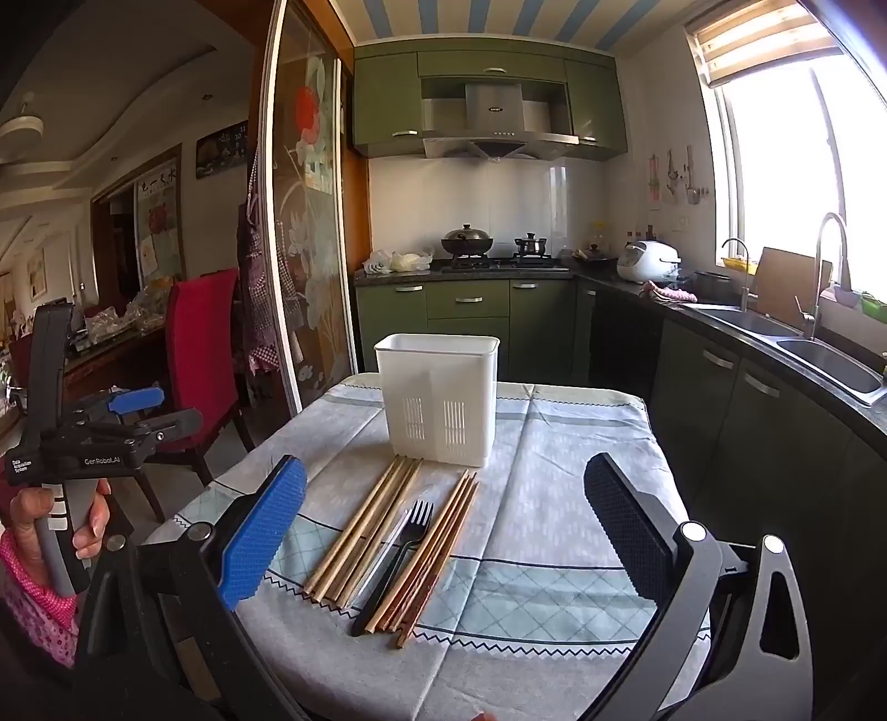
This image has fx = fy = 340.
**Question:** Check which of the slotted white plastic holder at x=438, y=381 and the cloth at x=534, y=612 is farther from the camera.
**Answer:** slotted white plastic holder

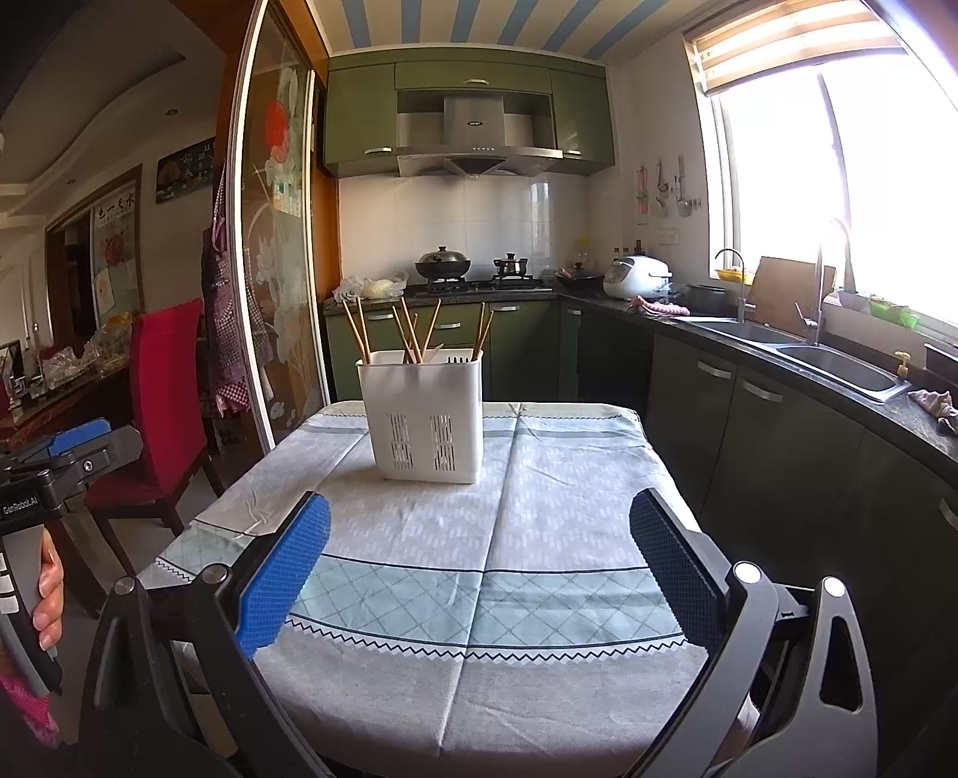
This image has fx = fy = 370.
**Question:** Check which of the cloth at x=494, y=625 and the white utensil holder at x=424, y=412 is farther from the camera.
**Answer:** white utensil holder

